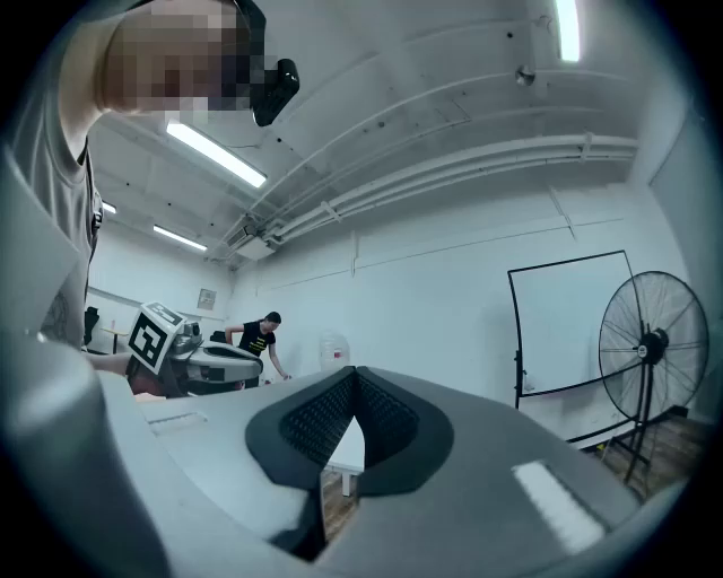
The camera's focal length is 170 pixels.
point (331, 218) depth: 2.05 m.
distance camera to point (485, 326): 1.21 m.
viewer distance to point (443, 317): 1.43 m.
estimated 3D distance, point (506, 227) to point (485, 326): 0.96 m.
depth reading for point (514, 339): 1.05 m.
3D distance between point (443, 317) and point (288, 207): 2.64 m.
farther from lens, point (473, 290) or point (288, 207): Point (288, 207).
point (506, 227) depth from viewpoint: 1.27 m.
